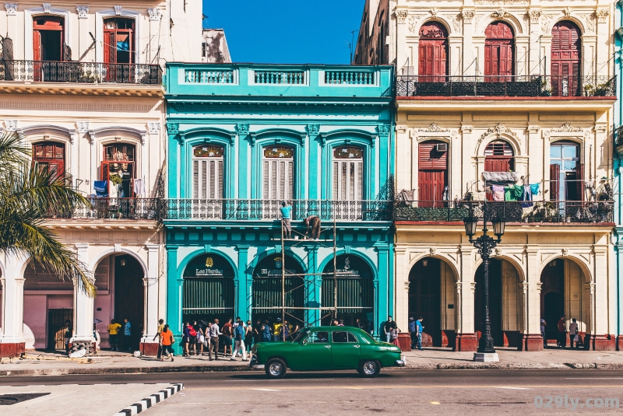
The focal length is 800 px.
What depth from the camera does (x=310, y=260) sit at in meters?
27.6

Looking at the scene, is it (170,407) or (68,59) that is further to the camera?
(68,59)

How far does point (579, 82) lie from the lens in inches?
1097

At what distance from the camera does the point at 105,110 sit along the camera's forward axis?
27125mm

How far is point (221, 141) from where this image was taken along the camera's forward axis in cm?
2762

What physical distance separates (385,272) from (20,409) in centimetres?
1603

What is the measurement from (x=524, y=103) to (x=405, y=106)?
408cm

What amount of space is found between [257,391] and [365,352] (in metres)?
3.66

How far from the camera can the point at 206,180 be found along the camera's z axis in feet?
90.9

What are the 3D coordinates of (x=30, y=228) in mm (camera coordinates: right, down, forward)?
(-5538, 399, 15805)

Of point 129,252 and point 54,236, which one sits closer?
point 54,236

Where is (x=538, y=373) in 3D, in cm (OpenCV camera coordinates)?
(609, 445, 2148)

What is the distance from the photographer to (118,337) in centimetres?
2831

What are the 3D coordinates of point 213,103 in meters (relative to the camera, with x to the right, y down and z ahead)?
(-3.34, -3.59, 27.38)

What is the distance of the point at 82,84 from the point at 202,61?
42.1 ft

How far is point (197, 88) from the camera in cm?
2750

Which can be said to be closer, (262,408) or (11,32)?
(262,408)

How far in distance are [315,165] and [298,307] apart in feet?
16.2

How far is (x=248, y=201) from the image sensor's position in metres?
27.4

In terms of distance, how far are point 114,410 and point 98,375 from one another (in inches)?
374

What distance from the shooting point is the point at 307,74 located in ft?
90.7

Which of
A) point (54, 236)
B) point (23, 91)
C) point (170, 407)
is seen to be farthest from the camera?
point (23, 91)

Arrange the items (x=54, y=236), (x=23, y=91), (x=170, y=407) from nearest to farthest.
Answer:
(x=170, y=407)
(x=54, y=236)
(x=23, y=91)
